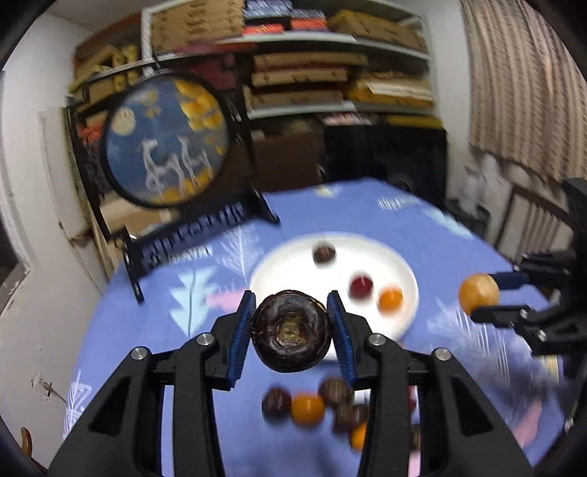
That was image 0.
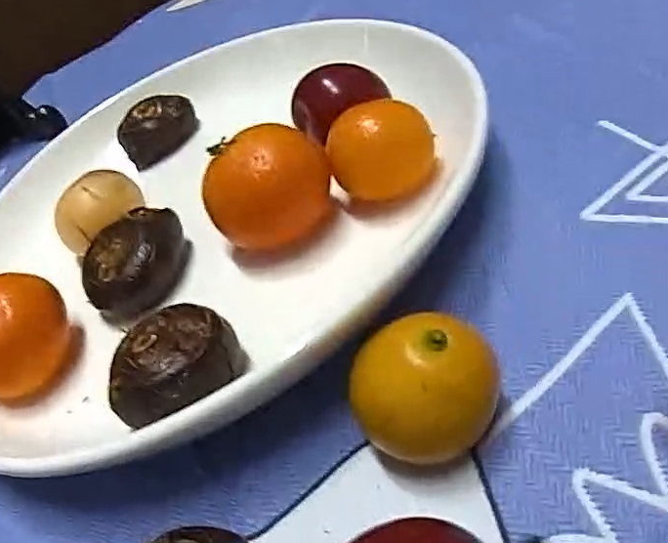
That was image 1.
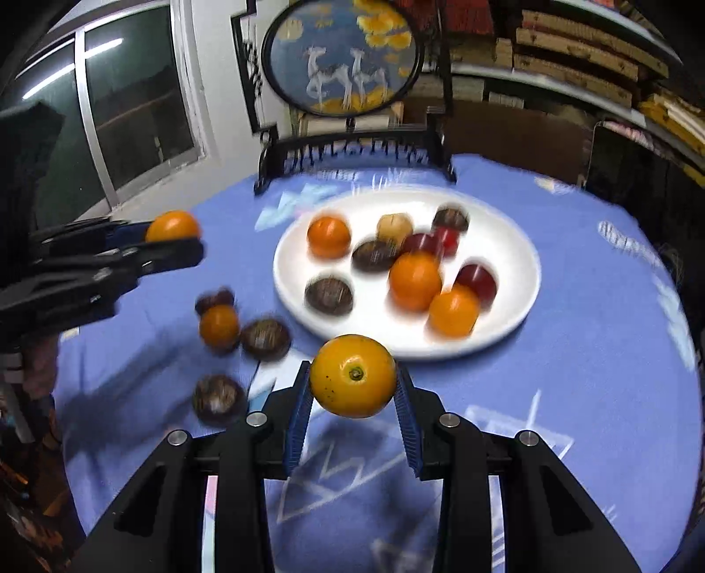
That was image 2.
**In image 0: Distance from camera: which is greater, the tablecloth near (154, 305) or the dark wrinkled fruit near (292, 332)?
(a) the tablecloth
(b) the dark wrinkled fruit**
(a) the tablecloth

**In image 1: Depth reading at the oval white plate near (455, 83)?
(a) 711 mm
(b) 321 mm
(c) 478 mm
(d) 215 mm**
(d) 215 mm

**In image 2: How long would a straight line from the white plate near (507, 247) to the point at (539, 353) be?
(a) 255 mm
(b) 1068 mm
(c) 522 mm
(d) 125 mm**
(d) 125 mm

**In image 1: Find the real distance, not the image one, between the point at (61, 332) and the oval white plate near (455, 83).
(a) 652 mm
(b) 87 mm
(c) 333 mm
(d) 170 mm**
(d) 170 mm

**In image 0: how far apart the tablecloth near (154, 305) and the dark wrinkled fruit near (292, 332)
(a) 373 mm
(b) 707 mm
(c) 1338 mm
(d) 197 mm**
(a) 373 mm

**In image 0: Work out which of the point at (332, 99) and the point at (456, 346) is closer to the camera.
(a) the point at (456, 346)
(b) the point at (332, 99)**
(a) the point at (456, 346)

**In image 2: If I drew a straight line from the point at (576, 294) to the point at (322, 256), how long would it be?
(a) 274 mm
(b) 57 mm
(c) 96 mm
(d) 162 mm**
(a) 274 mm

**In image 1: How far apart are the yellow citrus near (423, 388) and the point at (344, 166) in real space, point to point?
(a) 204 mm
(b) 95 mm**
(b) 95 mm

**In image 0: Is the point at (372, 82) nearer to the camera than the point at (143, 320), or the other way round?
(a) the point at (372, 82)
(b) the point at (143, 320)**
(b) the point at (143, 320)

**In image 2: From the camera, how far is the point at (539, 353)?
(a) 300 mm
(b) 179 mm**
(b) 179 mm

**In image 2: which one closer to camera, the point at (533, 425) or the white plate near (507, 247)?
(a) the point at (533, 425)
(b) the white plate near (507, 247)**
(a) the point at (533, 425)

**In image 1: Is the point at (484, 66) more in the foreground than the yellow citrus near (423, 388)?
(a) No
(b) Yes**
(a) No

